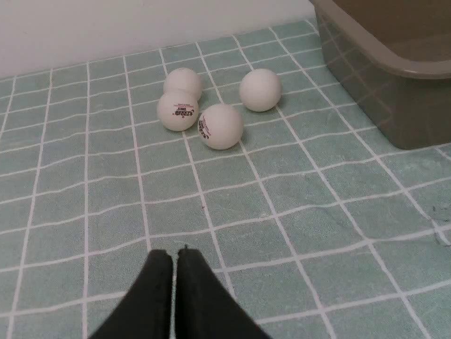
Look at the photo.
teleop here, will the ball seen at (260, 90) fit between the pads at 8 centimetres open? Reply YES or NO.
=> YES.
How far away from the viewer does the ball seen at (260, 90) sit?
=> Around 38.7 centimetres.
